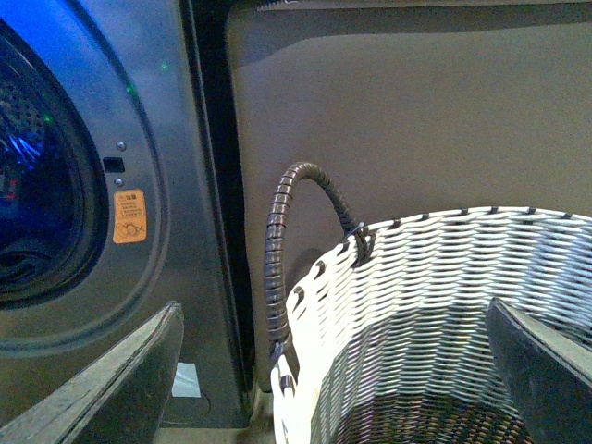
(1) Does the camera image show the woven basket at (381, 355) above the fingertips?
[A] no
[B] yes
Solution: [A]
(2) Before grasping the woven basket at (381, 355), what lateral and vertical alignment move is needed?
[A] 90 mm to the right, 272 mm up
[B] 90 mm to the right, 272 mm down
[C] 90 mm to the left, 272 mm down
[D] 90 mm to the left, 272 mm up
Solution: [B]
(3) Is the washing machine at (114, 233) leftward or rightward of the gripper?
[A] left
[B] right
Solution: [A]
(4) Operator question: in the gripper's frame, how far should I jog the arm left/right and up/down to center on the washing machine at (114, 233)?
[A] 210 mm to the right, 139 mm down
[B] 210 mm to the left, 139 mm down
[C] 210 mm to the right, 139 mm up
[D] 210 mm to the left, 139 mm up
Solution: [B]
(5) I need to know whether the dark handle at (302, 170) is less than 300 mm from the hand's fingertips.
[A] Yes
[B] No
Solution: [A]
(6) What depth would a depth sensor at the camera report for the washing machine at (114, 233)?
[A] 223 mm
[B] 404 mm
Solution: [B]
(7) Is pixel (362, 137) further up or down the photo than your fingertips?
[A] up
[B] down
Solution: [A]
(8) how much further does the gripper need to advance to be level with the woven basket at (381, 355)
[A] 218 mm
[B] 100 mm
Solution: [A]
